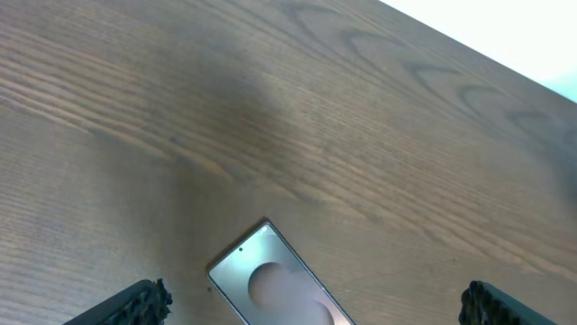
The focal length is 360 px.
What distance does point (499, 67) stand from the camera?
23.43 inches

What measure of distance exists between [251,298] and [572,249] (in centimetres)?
49.4

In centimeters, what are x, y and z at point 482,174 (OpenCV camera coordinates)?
(28.2, 1.7, 49.5)

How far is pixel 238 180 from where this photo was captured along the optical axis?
1.241 feet

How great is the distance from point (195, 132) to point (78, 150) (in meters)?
0.10

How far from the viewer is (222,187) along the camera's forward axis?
0.37 meters

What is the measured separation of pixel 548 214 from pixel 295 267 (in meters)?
0.42

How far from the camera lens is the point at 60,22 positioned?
37.9 cm

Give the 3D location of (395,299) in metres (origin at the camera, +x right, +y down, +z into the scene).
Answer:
(0.120, 0.153, 0.385)

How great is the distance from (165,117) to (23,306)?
0.653ft

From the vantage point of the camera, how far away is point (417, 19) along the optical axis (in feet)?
1.86

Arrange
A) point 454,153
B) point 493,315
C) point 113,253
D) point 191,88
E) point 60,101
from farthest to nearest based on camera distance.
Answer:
point 454,153
point 191,88
point 60,101
point 113,253
point 493,315

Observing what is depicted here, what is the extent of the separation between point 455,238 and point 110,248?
389 millimetres

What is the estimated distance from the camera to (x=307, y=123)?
0.43 metres

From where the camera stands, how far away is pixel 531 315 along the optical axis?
0.07 m

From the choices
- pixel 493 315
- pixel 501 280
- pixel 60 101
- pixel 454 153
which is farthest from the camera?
pixel 454 153

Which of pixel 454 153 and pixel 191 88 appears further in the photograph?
pixel 454 153

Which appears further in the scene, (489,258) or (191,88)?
(489,258)

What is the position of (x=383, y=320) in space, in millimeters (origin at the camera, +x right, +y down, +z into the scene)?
(103, 170, 373)

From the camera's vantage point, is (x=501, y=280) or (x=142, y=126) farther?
(x=501, y=280)

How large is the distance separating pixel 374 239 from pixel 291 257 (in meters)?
0.10

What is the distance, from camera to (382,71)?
0.50 m

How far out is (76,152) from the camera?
340 millimetres
